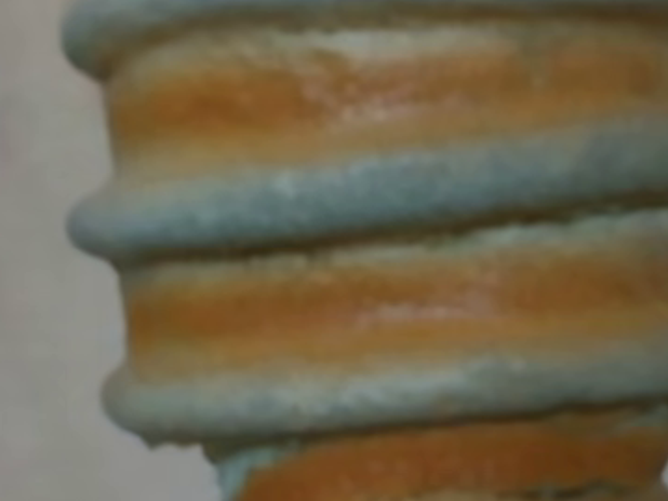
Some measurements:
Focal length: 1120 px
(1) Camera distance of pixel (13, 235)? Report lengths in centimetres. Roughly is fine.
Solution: 22 centimetres
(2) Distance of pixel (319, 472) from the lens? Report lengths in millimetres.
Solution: 81 millimetres
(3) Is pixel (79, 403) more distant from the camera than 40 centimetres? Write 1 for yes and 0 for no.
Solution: 0
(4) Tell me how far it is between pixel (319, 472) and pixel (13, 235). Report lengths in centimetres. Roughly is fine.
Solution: 15 centimetres
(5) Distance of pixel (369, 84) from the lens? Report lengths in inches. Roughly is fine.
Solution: 3 inches
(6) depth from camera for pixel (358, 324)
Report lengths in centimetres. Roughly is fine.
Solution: 8 centimetres
